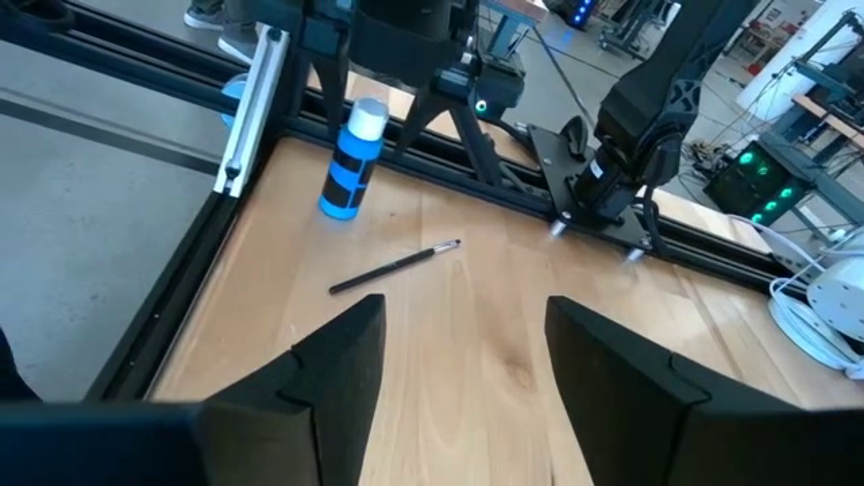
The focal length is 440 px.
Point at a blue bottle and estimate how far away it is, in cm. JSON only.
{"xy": [361, 134], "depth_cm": 31.5}
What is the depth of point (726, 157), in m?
3.393
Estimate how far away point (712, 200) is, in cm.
329.0
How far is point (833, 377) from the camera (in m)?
0.495
